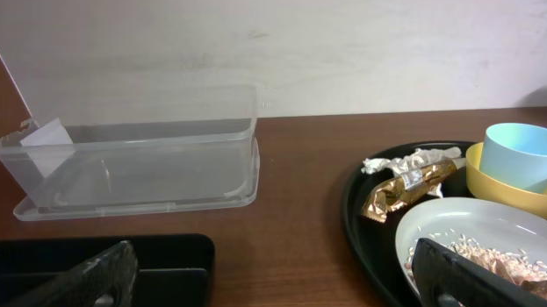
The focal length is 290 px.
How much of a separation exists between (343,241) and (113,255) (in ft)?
0.888

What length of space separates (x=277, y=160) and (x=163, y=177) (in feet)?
0.581

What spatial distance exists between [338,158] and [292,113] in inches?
7.68

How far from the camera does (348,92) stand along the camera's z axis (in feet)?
1.937

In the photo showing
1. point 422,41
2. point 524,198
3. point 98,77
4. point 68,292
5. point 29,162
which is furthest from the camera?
point 98,77

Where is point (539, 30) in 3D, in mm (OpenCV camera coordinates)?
(485, -225, 510)

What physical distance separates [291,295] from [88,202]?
305 millimetres

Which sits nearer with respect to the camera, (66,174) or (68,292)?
(68,292)

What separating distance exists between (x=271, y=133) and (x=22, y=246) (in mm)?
385

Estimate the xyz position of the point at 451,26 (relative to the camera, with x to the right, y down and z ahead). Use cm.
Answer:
(32.8, -23.3, 51.5)

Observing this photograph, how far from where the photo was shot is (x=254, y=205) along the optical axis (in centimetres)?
37.3

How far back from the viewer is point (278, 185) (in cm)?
40.7

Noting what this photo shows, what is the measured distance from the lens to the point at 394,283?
0.260 metres

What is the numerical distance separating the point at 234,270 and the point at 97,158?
220 mm

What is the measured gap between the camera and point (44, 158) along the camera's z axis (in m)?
0.347

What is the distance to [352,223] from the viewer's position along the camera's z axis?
32.5cm

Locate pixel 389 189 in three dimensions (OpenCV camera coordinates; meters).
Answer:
(0.137, 0.043, 0.335)

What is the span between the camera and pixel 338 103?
60.4cm

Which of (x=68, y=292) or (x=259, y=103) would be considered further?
(x=259, y=103)

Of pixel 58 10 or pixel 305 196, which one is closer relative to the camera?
pixel 305 196

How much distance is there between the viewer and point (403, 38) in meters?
0.531

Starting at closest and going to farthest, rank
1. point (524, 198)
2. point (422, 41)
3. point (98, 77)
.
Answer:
point (524, 198)
point (422, 41)
point (98, 77)

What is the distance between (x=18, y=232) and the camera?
35.2 cm
